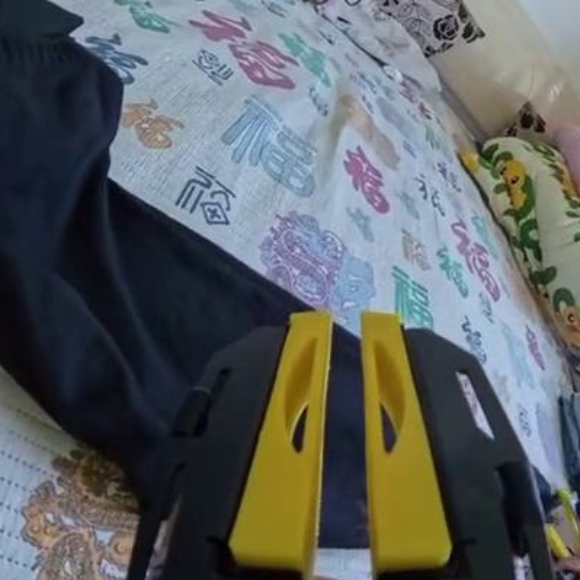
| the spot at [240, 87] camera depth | 49.3 centimetres |
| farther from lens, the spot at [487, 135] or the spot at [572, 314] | The spot at [487, 135] |
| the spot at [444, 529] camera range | 6.0 centimetres |
